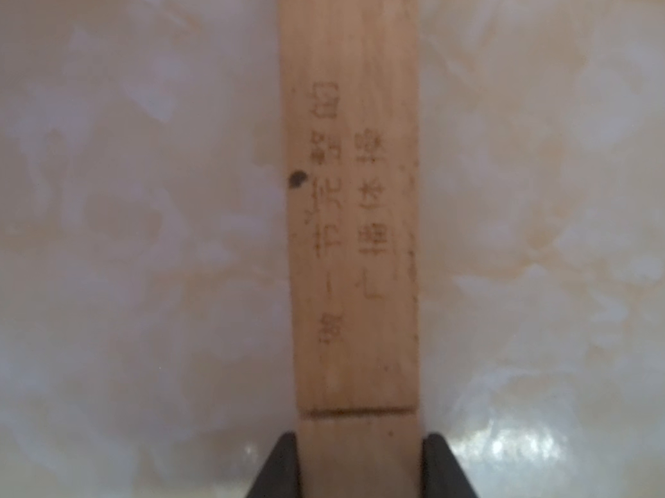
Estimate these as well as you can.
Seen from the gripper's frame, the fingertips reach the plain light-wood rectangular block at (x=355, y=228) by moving 0 cm to the left, 5 cm up and 0 cm forward.
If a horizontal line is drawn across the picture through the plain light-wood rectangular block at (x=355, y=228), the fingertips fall below it.
